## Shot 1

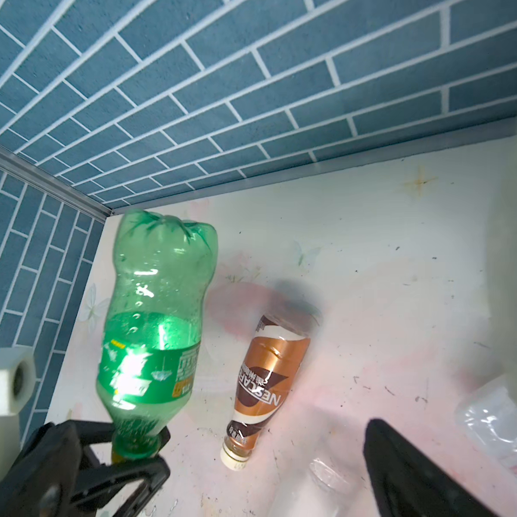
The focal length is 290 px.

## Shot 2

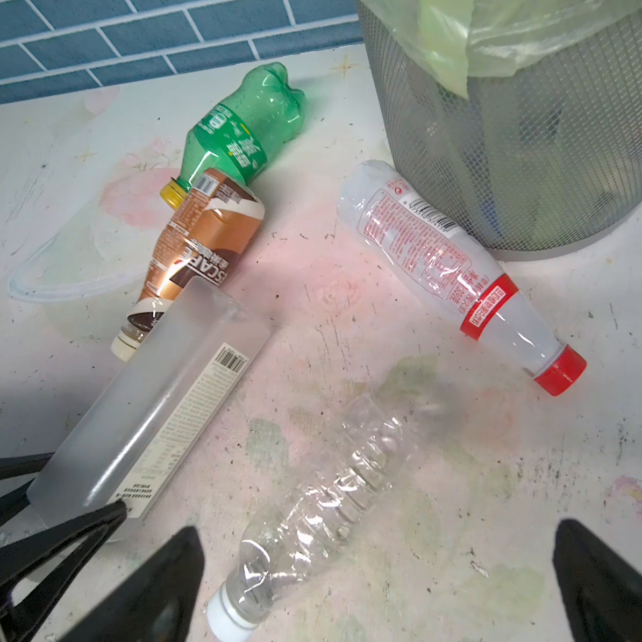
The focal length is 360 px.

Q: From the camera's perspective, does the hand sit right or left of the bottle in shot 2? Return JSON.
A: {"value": "left"}
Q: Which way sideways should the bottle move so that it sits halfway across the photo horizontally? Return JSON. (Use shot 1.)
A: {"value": "right"}
